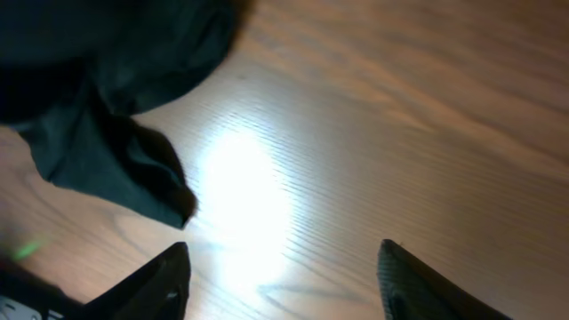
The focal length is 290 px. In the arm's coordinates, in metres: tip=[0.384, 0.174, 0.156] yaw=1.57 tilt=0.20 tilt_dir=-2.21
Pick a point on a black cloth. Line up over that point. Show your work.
Black cloth: at (108, 57)
Spot straight below the gripper: (314, 141)
Error right in the image ~ -0.185 m
Error up in the image ~ 0.070 m
Image right, in the arm's axes = (cos(yaw), sin(yaw)) = (cos(1.57), sin(1.57)) = (0.001, 1.000)
Image up, in the arm's axes = (-sin(yaw), cos(yaw)) = (-1.000, 0.001)
Move = error right * image right + error up * image up = -0.185 * (0.001, 1.000) + 0.070 * (-1.000, 0.001) = (-0.070, -0.185) m
Target = tip + move = (0.384, 0.174) + (-0.070, -0.185) = (0.314, -0.011) m
Length of the move = sqrt((-0.070)**2 + (-0.185)**2) = 0.198 m
Lined up to begin with (within 0.02 m)? 0.198 >= 0.02, so no
